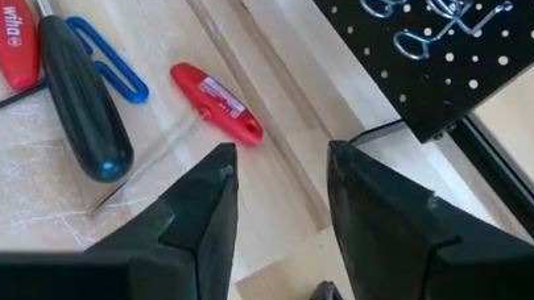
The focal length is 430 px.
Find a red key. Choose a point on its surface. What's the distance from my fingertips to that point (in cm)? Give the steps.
Where the fingertips would meet: at (282, 163), depth: about 10.9 cm
Red key: at (215, 103), depth: about 28.4 cm
Forward = object depth - fingertip depth = 28.4 - 10.9 = 17.5 cm
Right of the fingertips: about -2.7 cm
Down from the fingertips: about -1.0 cm
Total distance = sqrt(forward^2 + right^2 + down^2) = sqrt(17.5^2 + (-2.7)^2 + (-1.0)^2) = 17.7 cm
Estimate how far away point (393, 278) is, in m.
0.07
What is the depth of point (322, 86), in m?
0.36
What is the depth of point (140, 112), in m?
0.27
